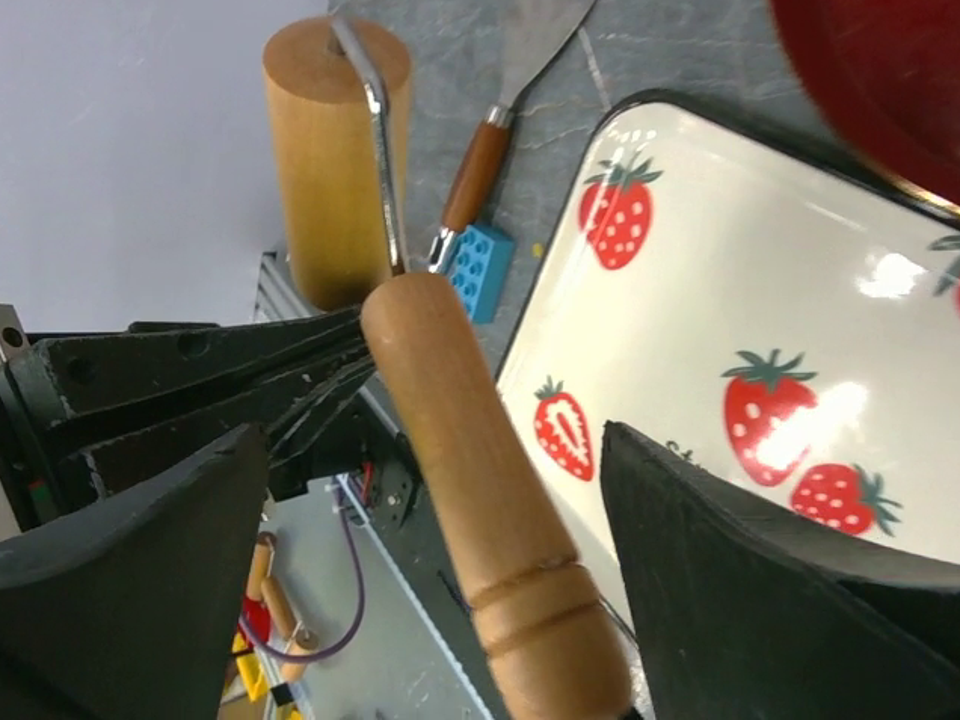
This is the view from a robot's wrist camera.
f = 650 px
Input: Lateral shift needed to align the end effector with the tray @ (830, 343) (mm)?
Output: I'd say 171 millimetres to the right.
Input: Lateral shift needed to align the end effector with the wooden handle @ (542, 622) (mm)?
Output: I'd say 22 millimetres to the right.
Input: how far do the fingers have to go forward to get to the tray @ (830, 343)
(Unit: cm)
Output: 10.3 centimetres or so.
